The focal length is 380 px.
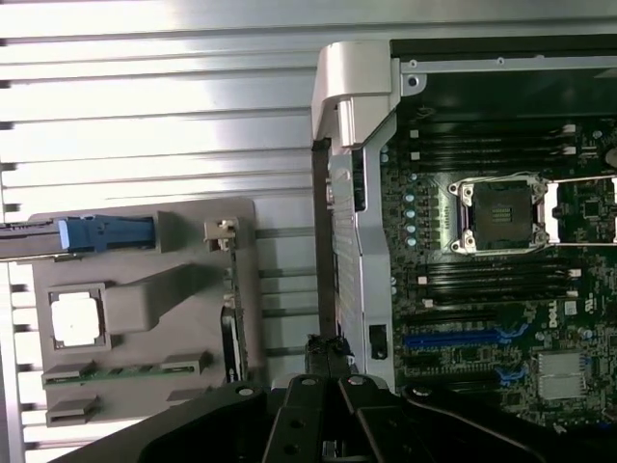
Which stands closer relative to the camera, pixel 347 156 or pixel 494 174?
pixel 347 156

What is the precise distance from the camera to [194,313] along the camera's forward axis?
1.232ft

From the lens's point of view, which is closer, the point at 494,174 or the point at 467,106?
the point at 467,106

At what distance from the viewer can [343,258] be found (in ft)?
0.941

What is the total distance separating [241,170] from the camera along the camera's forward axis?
37.8cm

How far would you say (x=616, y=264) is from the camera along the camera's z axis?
1.219 feet

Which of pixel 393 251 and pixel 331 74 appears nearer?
pixel 331 74

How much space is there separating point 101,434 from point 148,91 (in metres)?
0.348

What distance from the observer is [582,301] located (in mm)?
371

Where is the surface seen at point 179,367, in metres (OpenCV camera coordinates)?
(-0.120, 0.124, 0.354)

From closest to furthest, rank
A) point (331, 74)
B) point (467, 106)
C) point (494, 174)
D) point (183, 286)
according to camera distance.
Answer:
point (331, 74) < point (467, 106) < point (183, 286) < point (494, 174)

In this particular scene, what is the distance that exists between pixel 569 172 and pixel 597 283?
4.46 inches

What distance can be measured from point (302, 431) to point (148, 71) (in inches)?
15.30

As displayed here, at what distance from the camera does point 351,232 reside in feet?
0.800

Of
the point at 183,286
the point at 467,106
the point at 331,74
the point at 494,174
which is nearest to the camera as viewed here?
the point at 331,74

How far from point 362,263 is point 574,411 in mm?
325

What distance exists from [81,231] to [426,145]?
0.292 m

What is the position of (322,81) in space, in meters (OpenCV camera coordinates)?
(0.009, -0.092, 0.226)

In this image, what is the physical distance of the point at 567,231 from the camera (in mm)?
368

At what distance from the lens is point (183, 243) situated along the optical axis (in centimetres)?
37.3

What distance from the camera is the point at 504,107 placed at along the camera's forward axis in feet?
1.043

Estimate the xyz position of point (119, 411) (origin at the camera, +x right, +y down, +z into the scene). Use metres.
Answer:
(-0.187, 0.174, 0.373)

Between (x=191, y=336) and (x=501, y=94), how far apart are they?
0.342 m
